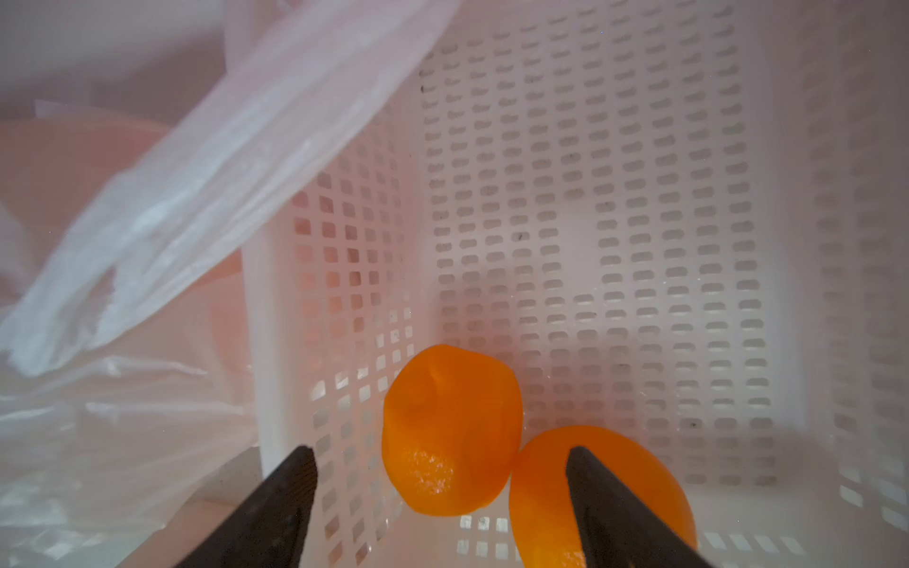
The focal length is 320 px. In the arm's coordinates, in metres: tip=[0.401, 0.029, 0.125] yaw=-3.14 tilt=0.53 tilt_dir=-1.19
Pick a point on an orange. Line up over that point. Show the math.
Orange: pixel (452, 421)
Where the gripper would land: (462, 412)
Gap right in the image ≈ -0.004 m
Gap up in the image ≈ -0.004 m
Image right, in the arm's axes = (cos(yaw), sin(yaw)) = (cos(-3.14), sin(-3.14)) = (-1.000, -0.002)
Image up, in the arm's axes = (-sin(yaw), cos(yaw)) = (0.002, -1.000)
Move = gap right × image right + gap up × image up = -0.004 × (-1.000, -0.002) + (-0.004) × (0.002, -1.000) = (0.004, 0.004) m
Target = tip + move = (0.401, 0.029) + (0.004, 0.004) = (0.405, 0.033) m
Distance to move = √(0.004² + 0.004²) = 0.006 m
Lined up before moving (within 0.02 m)? 0.006 < 0.02, so yes
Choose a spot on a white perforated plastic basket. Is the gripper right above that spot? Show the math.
White perforated plastic basket: pixel (613, 204)
Where the gripper would land: (462, 412)
Gap right in the image ≈ 0.077 m
Gap up in the image ≈ 0.096 m
Image right, in the arm's axes = (cos(yaw), sin(yaw)) = (cos(-3.14), sin(-3.14)) = (-1.000, -0.002)
Image up, in the arm's axes = (-sin(yaw), cos(yaw)) = (0.002, -1.000)
Move = gap right × image right + gap up × image up = 0.077 × (-1.000, -0.002) + 0.096 × (0.002, -1.000) = (-0.077, -0.096) m
Target = tip + move = (0.401, 0.029) + (-0.077, -0.096) = (0.324, -0.067) m
Distance to move = √((-0.077)² + (-0.096)²) = 0.123 m
Lined up (within 0.02 m)? 0.123 ≥ 0.02, so no
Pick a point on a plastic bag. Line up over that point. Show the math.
Plastic bag: pixel (289, 107)
Where the gripper would land: (462, 412)
Gap right in the image ≈ -0.031 m
Gap up in the image ≈ 0.088 m
Image right, in the arm's axes = (cos(yaw), sin(yaw)) = (cos(-3.14), sin(-3.14)) = (-1.000, -0.002)
Image up, in the arm's axes = (-sin(yaw), cos(yaw)) = (0.002, -1.000)
Move = gap right × image right + gap up × image up = -0.031 × (-1.000, -0.002) + 0.088 × (0.002, -1.000) = (0.031, -0.088) m
Target = tip + move = (0.401, 0.029) + (0.031, -0.088) = (0.432, -0.059) m
Distance to move = √(0.031² + (-0.088)²) = 0.093 m
Lined up before moving (within 0.02 m)? 0.093 ≥ 0.02, so no
